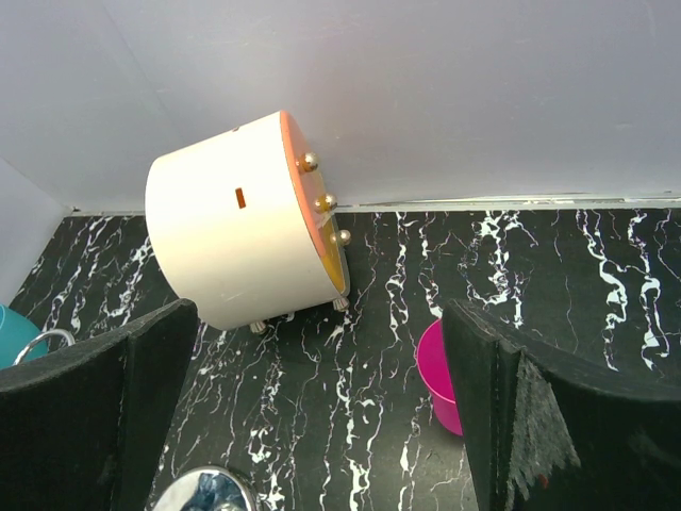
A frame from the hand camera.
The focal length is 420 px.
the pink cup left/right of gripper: right
